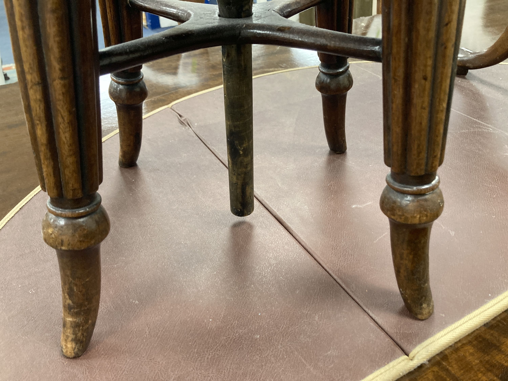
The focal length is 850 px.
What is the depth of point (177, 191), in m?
0.93
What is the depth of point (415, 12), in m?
0.60
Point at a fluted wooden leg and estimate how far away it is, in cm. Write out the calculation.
Position in the image: (128, 113)
Endpoints: (127, 71), (130, 166)
Span in pixels = sqrt((130 - 127)**2 + (166 - 71)**2) = 95 px
True span ~ 10.3 cm
Depth = focal length * true span / span in pixels = 850 * 10.3 / 95 = 92.2 cm
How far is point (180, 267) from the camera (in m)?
0.81
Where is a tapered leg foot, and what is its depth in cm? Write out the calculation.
Position in the image: (77, 264)
Endpoints: (75, 200), (78, 354)
Span in pixels = sqrt((78 - 75)**2 + (354 - 200)**2) = 154 px
True span ~ 12.0 cm
Depth = focal length * true span / span in pixels = 850 * 12.0 / 154 = 66.2 cm
